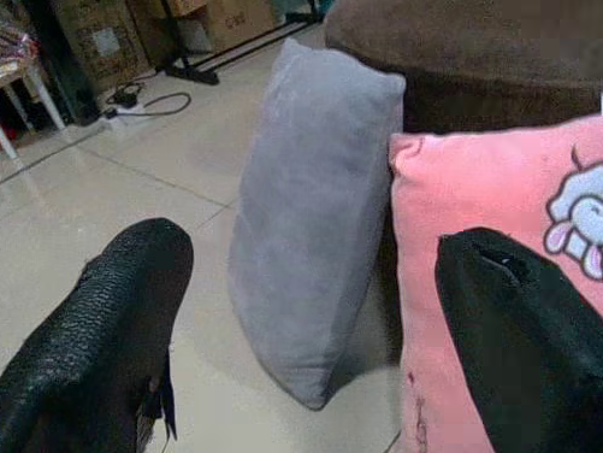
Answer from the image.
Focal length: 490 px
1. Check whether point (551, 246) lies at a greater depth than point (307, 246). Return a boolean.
false
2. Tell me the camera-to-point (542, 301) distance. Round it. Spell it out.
seven centimetres
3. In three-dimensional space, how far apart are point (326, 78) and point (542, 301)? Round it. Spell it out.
forty-six centimetres
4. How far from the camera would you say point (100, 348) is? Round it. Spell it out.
six centimetres
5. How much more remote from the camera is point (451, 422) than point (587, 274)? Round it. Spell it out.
eight centimetres
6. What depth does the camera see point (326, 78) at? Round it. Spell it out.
fifty centimetres
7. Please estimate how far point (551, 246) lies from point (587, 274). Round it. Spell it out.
three centimetres
